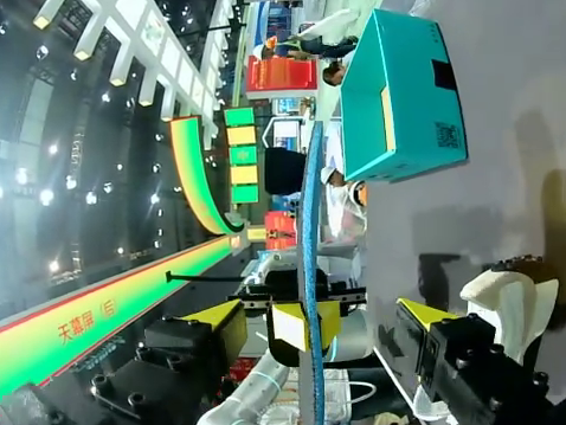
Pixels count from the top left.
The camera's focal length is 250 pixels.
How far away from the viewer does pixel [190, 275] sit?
750.8 cm
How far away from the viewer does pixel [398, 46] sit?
32.6 cm
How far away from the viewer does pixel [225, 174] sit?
806.2 cm
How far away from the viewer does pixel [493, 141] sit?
25.7 cm
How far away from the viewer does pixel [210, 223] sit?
814.7 cm
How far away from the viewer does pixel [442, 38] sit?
32.3 cm
